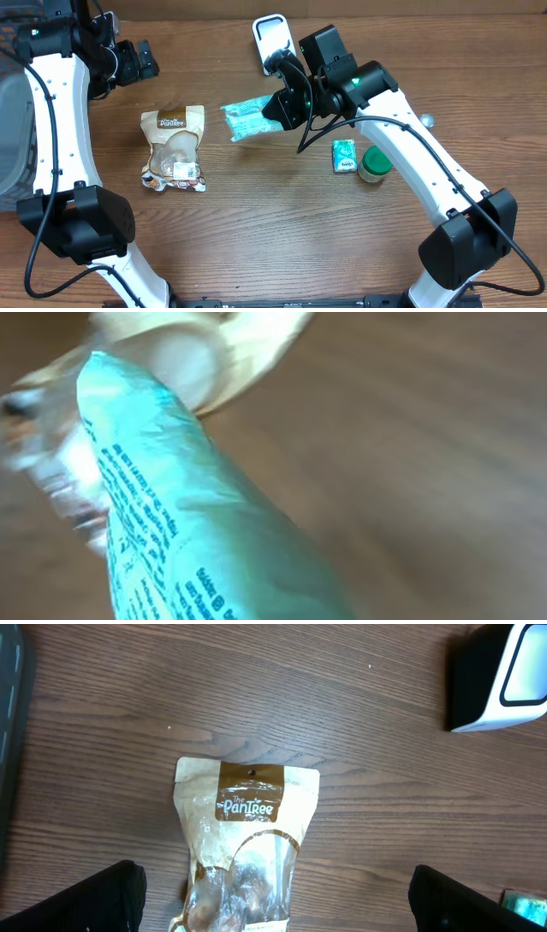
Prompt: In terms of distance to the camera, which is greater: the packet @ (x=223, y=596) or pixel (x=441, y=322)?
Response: pixel (x=441, y=322)

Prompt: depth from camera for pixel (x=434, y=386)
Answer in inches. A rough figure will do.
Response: 12

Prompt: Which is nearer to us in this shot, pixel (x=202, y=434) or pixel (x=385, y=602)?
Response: pixel (x=202, y=434)

